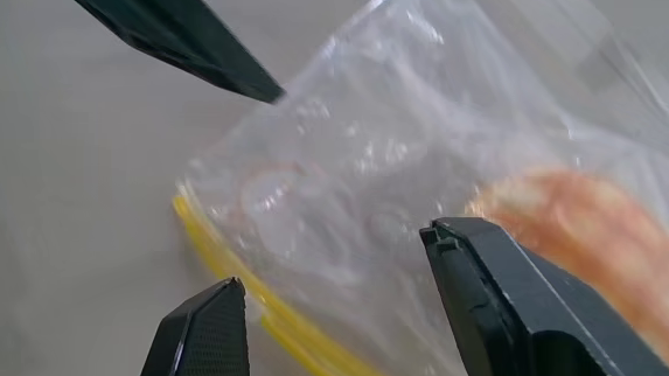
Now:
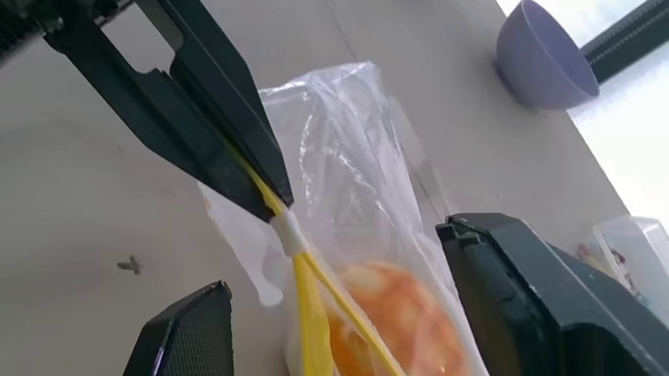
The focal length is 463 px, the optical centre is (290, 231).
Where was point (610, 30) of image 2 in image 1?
out of view
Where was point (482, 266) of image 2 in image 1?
on the gripper
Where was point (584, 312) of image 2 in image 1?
on the gripper
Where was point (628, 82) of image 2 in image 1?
out of view
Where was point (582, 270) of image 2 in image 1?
on the gripper
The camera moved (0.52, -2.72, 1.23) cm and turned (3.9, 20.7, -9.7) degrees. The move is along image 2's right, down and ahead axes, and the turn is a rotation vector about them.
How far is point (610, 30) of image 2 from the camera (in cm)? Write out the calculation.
In image 1: out of view, so can't triangulate
Estimated depth ≈ 73.2 cm
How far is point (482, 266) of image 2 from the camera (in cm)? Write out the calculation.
In image 1: it moves with the camera, so can't triangulate
Estimated depth ≈ 7.1 cm
